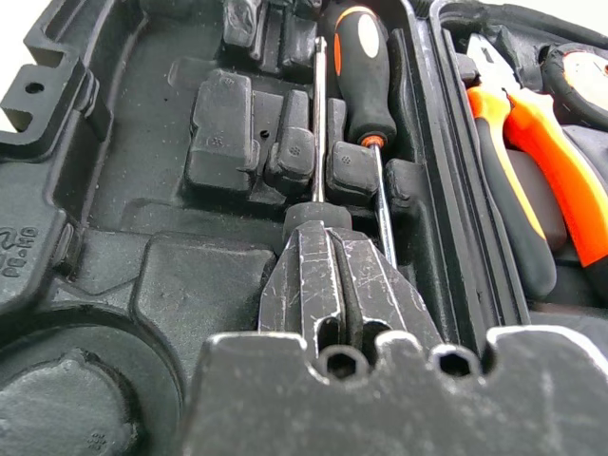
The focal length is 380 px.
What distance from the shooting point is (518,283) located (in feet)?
0.361

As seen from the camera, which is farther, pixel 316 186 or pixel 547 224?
pixel 547 224

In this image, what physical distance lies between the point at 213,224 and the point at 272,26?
0.334ft

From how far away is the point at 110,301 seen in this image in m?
0.087

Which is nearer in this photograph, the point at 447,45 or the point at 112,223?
the point at 112,223

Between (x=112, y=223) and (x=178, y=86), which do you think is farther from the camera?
(x=178, y=86)

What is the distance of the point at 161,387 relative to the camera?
84 millimetres

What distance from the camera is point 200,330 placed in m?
0.084

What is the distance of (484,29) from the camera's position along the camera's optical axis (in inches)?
7.78

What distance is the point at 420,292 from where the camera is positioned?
113 mm

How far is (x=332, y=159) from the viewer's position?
11.5 centimetres

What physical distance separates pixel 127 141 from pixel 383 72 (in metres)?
0.098

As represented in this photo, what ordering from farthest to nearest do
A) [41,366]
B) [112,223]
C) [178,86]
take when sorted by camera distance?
1. [178,86]
2. [112,223]
3. [41,366]

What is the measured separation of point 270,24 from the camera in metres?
0.167

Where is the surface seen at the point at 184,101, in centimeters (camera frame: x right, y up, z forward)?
(-4.3, 4.5, 13.9)

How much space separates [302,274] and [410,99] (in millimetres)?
101

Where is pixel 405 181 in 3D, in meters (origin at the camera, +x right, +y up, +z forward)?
(0.034, 0.013, 0.123)

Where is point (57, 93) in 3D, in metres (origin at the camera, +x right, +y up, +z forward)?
(-0.067, 0.036, 0.103)

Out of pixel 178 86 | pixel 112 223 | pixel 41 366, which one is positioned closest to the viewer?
pixel 41 366

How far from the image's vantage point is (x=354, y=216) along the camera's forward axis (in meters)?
0.115

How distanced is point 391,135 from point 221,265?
0.082 metres
